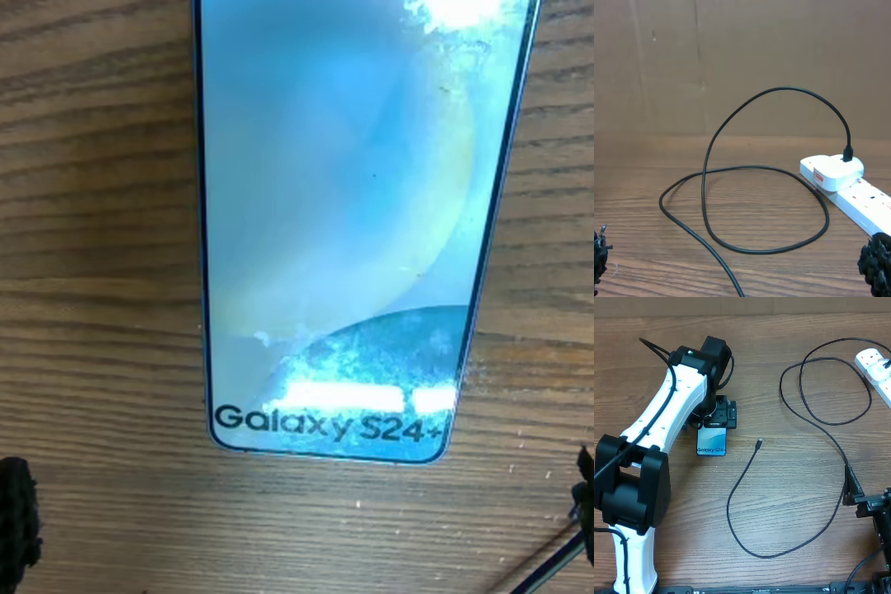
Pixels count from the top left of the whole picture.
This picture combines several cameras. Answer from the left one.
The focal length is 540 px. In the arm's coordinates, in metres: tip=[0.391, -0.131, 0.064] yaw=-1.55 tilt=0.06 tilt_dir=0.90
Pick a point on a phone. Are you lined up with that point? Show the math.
Phone: pixel (347, 231)
Spot straight below the gripper: (303, 328)
Gap right in the image ≈ 0.011 m
Gap up in the image ≈ 0.030 m
Image right, in the arm's axes = (cos(yaw), sin(yaw)) = (cos(-1.55), sin(-1.55)) = (0.021, -1.000)
Image up, in the arm's axes = (-sin(yaw), cos(yaw)) = (1.000, 0.021)
Move = gap right · image right + gap up · image up = 0.011 · (0.021, -1.000) + 0.030 · (1.000, 0.021) = (0.030, -0.010) m
Target = tip + move = (0.391, -0.131) + (0.030, -0.010) = (0.421, -0.141) m
Distance to move = √(0.030² + (-0.010)²) = 0.032 m
Lined up (within 0.02 m)? 0.032 ≥ 0.02, so no
